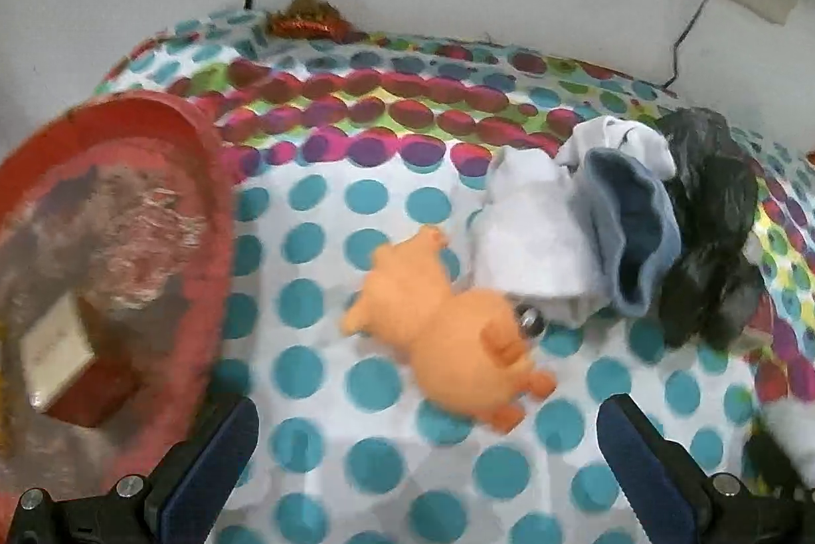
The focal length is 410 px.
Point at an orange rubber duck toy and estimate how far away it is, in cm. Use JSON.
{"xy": [463, 346], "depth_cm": 13.3}
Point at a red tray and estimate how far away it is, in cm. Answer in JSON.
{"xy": [102, 139], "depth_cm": 23.4}
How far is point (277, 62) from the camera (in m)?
0.28
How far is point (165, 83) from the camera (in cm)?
24.4
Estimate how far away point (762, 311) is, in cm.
16.7
